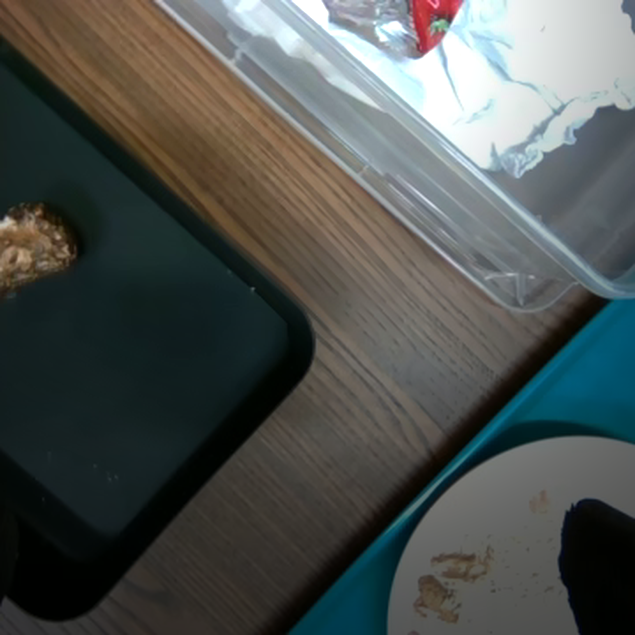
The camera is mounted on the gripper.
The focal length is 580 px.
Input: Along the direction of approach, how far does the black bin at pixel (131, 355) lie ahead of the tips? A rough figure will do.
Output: 7 in
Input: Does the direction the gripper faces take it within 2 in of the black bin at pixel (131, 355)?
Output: no
